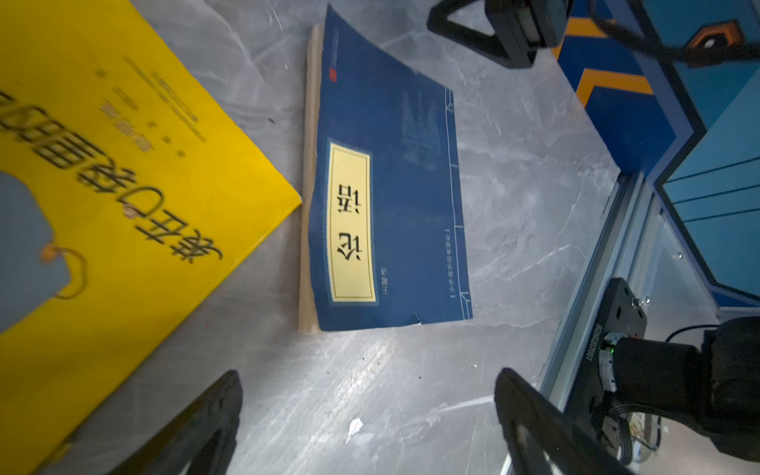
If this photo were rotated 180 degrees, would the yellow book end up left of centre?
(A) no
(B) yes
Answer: (A)
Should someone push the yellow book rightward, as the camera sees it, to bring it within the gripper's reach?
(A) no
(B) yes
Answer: (B)
